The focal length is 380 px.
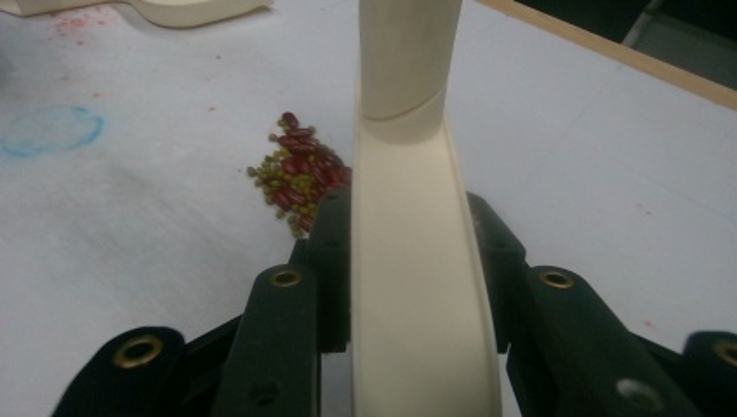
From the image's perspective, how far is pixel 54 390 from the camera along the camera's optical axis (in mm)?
133

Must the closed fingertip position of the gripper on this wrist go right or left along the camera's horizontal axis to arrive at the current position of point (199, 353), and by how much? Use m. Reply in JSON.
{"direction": "left", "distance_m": 0.038}

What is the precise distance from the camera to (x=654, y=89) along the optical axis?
0.323 metres

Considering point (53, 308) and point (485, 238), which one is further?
point (53, 308)

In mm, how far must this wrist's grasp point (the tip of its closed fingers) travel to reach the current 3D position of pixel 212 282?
97

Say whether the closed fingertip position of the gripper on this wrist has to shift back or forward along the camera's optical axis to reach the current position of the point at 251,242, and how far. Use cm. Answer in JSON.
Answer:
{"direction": "forward", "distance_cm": 6.8}

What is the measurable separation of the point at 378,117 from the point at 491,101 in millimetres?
203

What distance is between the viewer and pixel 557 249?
199mm

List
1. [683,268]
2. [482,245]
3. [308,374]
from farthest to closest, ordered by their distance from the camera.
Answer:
1. [683,268]
2. [482,245]
3. [308,374]

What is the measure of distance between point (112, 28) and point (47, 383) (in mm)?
266

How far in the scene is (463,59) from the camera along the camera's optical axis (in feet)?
1.043

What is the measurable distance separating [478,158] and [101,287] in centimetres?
20.9

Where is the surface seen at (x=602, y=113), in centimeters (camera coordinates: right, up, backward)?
(18.0, 7.3, -28.9)

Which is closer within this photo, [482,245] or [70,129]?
[482,245]

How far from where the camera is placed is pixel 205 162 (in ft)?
0.689

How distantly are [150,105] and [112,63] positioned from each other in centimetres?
5.9

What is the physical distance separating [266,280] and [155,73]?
0.249 metres

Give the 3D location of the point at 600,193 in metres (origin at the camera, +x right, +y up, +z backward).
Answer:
(0.143, 0.009, -0.231)

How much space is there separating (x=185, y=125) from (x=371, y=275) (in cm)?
19.8

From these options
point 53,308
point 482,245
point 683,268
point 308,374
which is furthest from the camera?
point 683,268

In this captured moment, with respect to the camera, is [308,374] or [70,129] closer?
[308,374]

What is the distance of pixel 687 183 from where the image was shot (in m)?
0.247

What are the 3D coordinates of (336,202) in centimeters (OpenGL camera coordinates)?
(-0.8, 0.2, -10.1)

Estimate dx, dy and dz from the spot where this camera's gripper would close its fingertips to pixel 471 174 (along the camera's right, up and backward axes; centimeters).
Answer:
(5.4, 2.7, -11.6)

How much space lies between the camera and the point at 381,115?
4.17 inches

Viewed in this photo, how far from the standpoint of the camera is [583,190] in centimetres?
23.1

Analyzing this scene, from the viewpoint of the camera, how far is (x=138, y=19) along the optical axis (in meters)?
0.299
